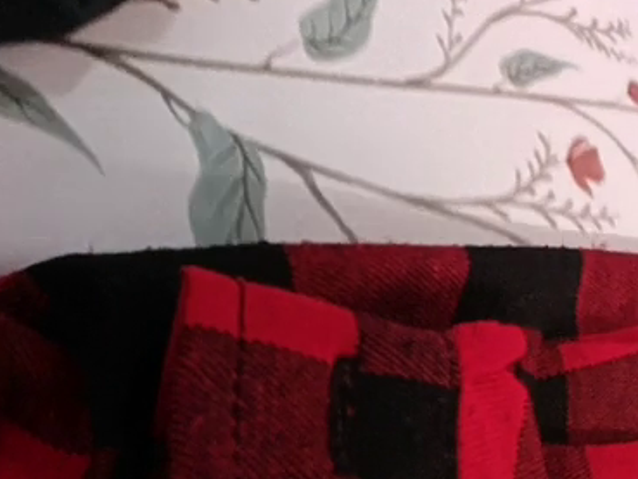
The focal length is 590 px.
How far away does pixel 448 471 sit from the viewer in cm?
7.9

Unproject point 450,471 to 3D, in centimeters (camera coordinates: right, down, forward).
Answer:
(1.9, 3.3, 7.9)

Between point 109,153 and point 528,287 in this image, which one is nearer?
point 109,153

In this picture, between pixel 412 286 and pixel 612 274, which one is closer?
pixel 412 286

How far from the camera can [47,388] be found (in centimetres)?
7.7

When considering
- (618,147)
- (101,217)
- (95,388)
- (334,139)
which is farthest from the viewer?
(618,147)

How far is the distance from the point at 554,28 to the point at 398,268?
0.307 ft

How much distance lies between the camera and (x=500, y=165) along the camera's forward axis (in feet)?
0.447

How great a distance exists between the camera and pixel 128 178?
103mm

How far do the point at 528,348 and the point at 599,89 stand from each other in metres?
0.087

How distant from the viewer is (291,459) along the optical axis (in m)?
0.072

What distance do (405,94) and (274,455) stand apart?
87mm

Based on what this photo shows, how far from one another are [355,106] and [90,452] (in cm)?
8.5

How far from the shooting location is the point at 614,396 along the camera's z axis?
0.409ft

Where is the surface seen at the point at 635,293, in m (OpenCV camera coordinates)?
(0.083, 0.013, 0.139)

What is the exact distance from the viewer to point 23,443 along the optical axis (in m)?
0.072

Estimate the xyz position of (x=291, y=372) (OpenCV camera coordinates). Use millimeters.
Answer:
(-4, 18, 77)

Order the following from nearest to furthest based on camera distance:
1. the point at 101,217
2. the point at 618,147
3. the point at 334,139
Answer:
the point at 101,217, the point at 334,139, the point at 618,147

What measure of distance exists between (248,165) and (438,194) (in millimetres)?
43

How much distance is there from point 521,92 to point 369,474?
0.107 meters

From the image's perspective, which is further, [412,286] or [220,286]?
[412,286]

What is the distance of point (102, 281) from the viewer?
0.089 meters

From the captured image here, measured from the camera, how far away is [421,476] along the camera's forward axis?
0.252 feet
